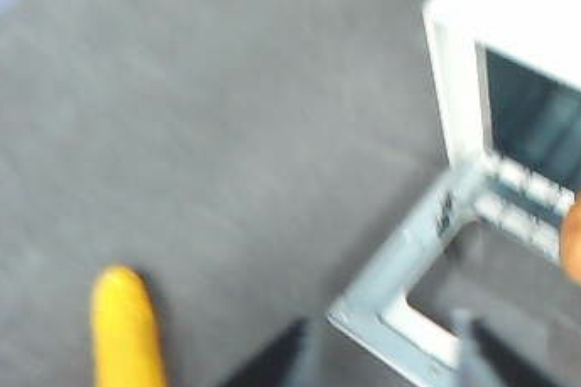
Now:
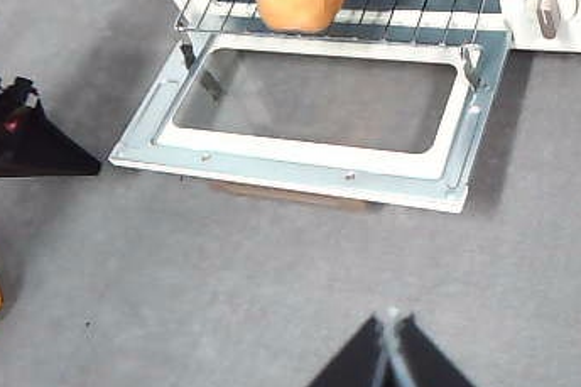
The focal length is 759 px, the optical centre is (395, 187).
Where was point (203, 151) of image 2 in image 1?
[434, 358]
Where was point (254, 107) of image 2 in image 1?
[488, 287]
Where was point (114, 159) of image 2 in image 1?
[332, 317]
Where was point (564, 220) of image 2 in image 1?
out of view
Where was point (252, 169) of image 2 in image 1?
out of view
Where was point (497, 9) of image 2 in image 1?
out of view
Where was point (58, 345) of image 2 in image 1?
out of view
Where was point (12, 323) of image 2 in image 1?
out of view
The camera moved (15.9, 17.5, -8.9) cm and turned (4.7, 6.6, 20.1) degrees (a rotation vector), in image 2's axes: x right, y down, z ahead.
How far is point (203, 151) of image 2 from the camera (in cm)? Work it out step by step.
In image 1: (434, 358)
Lens distortion: small
With the camera's turn undone = (434, 358) rotated by (-4.7, -6.6, -20.1) degrees = (417, 414)
Shift in y = 414 − 151 = 263 px
Pixels from centre = 414 − 187 = 227 px
Depth = (focal length × move down − pixels from centre × move ahead) / shift = (759 × 17.5 − 227 × (-8.9)) / 263 = (13282.5 − (-2020.3)) / 263 = 15302.8 / 263 = 58.2 cm
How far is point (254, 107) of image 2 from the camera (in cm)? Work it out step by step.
In image 1: (488, 287)
Lens distortion: small
With the camera's turn undone = (488, 287) rotated by (-4.7, -6.6, -20.1) degrees = (442, 325)
Shift in y = 325 − 107 = 218 px
Pixels from centre = 325 − 187 = 138 px
Depth = (focal length × move down − pixels from centre × move ahead) / shift = (759 × 17.5 − 138 × (-8.9)) / 218 = (13282.5 − (-1228.2)) / 218 = 14510.7 / 218 = 66.6 cm
